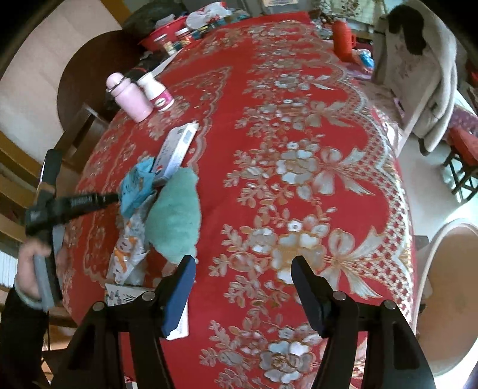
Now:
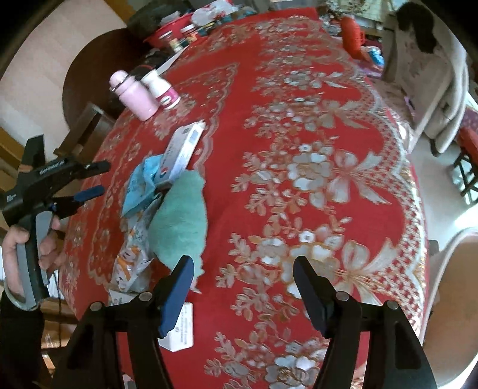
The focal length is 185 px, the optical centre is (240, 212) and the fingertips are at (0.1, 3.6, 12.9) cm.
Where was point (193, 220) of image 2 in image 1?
[187, 213]
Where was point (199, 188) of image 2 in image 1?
[192, 184]
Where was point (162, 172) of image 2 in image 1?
[158, 170]
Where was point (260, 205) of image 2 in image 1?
[250, 198]
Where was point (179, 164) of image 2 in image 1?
[174, 162]
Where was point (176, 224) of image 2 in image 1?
[172, 217]
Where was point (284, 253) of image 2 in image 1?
[274, 242]
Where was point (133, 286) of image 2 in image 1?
[129, 279]
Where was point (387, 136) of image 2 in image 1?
[371, 134]
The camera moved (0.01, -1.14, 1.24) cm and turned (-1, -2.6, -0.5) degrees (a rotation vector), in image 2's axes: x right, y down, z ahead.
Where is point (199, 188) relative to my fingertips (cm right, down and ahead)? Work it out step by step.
In image 1: (192, 184)
Lens distortion: small
With the camera's turn undone = (192, 184) rotated by (1, 2.6, 0.5) degrees = (201, 181)
Shift in y = 181 − 188 = -7 px, too small to triangulate
Depth ≈ 20.7 cm
Right of the camera ≈ -4.8 cm
Down from the camera ≈ -2.8 cm
From the fingertips = (right, down, depth) − fingertips = (-4.8, -2.8, 20.7) − (0.1, 3.6, 12.9) = (-4.9, -6.4, 7.8) cm
Between the fingers? no
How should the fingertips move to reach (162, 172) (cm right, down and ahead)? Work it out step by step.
In image 1: (158, 170)
Lens distortion: small
With the camera's turn undone = (158, 170) rotated by (1, 2.6, 0.5) degrees = (168, 167)
Shift in x = 168 − 162 = 6 px, too small to triangulate
Depth ≈ 24.3 cm
Right of the camera ≈ -11.1 cm
Down from the camera ≈ -5.7 cm
From the fingertips = (right, down, depth) − fingertips = (-11.1, -5.7, 24.3) − (0.1, 3.6, 12.9) = (-11.2, -9.3, 11.4) cm
Between the fingers? no
